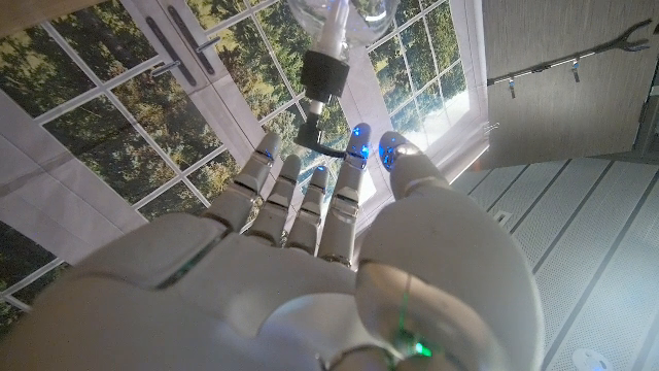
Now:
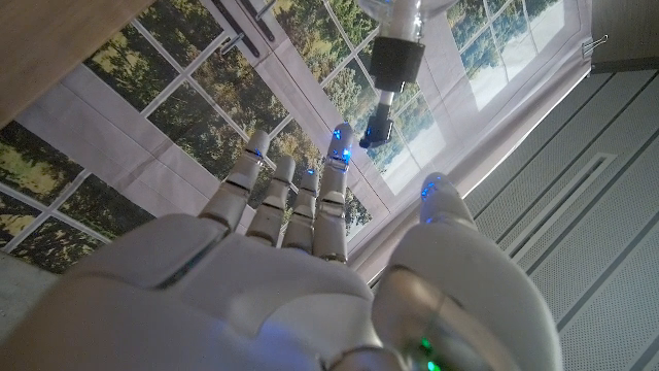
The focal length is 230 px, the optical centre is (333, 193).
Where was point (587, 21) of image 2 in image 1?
[485, 110]
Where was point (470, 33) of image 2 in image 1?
[398, 102]
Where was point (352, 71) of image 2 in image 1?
[292, 115]
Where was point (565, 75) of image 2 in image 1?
[472, 147]
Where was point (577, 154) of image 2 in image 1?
[485, 209]
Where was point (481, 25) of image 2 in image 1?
[407, 97]
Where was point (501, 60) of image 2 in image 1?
[423, 127]
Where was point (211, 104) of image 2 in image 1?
[131, 123]
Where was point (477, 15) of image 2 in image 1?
[404, 89]
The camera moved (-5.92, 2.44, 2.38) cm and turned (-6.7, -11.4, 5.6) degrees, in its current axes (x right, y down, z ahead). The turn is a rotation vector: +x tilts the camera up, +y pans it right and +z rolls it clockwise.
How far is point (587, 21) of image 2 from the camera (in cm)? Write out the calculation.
Match in image 1: (485, 110)
Lens distortion: small, but non-square pixels can throw off triangulation
Depth by eye: about 78.3 cm
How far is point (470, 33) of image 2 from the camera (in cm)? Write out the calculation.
Match in image 1: (398, 102)
Lens distortion: small, but non-square pixels can throw off triangulation
Depth by eye: about 66.0 cm
